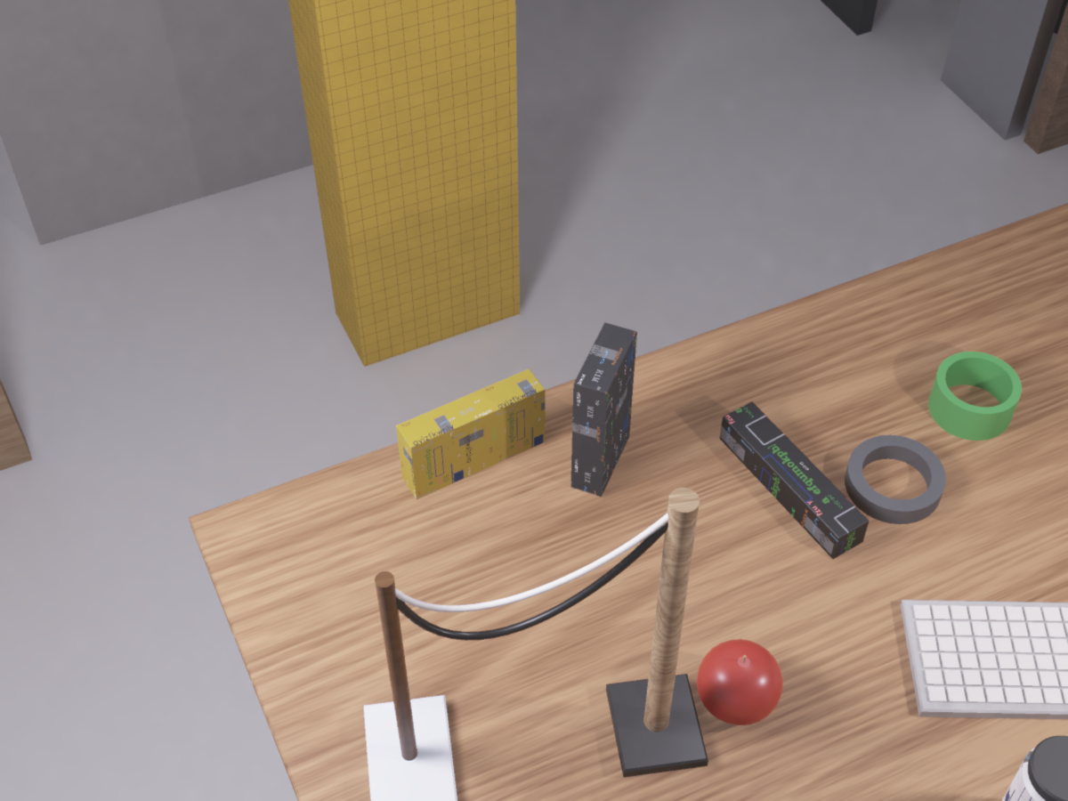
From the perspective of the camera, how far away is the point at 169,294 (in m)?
3.162

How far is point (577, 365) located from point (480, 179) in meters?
0.465

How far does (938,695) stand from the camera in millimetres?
1437

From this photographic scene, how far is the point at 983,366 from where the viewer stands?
1697mm

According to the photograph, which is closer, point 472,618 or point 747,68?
point 472,618

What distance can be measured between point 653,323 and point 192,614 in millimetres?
1134

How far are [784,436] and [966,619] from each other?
27.9 cm

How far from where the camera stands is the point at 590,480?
1603 mm

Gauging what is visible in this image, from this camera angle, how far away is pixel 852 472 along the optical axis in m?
1.611

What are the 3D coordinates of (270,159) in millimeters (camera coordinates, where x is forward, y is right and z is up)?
(3372, -612, 558)

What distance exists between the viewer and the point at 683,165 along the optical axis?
343.8 centimetres

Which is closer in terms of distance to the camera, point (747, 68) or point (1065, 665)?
point (1065, 665)

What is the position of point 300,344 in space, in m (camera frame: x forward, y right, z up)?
(3.062, -0.492, 0.117)

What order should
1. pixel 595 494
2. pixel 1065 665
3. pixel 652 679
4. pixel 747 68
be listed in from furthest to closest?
pixel 747 68 → pixel 595 494 → pixel 1065 665 → pixel 652 679

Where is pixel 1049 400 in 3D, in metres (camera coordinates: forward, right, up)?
(1.710, 0.606, -0.001)

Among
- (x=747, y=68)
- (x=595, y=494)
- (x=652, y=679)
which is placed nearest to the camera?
(x=652, y=679)

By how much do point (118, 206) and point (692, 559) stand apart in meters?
2.129

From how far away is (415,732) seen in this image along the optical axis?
4.641ft

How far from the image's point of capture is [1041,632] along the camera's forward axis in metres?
1.484

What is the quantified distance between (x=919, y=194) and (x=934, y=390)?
5.914ft

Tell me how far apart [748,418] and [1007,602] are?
13.34 inches

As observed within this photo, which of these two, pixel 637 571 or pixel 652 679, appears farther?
pixel 637 571

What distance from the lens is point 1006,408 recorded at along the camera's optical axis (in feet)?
5.380
